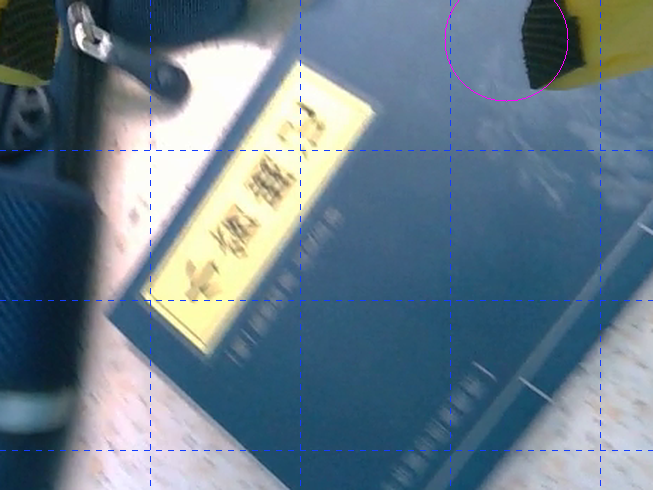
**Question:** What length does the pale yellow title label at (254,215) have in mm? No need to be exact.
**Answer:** 95mm

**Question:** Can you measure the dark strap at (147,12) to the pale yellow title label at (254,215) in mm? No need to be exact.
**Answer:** 92mm

